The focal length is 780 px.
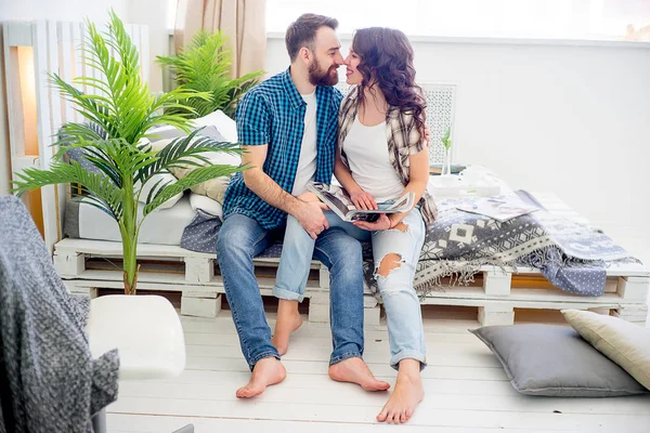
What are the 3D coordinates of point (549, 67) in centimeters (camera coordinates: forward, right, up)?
(427, 124, 82)

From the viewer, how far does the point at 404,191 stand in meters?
2.52

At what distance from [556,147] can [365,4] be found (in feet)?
4.50

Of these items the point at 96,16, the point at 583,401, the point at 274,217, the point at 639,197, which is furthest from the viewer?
the point at 639,197

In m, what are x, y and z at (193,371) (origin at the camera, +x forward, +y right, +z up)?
(2.34, -0.40, -0.47)

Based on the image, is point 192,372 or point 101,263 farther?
point 101,263

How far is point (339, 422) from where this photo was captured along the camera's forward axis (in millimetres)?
2059

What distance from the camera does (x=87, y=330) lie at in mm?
1640

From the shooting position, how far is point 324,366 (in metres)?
2.40

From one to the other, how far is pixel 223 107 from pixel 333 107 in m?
1.59

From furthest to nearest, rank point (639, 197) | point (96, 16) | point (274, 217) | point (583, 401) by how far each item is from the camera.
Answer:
point (639, 197), point (96, 16), point (274, 217), point (583, 401)

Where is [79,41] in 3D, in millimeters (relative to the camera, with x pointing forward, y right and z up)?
(2938, -930, 663)

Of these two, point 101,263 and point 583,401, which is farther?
point 101,263

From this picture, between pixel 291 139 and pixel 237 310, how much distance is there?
2.02ft

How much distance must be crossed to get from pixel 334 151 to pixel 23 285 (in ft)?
4.80

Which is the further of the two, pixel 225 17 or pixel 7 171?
pixel 225 17

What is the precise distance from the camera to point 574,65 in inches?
168

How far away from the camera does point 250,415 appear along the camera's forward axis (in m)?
2.08

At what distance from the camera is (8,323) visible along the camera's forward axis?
4.25 feet

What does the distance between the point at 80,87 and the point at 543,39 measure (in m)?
2.48

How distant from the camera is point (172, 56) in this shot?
4.02 meters

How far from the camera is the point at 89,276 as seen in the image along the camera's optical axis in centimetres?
274

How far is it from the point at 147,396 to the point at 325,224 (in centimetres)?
78
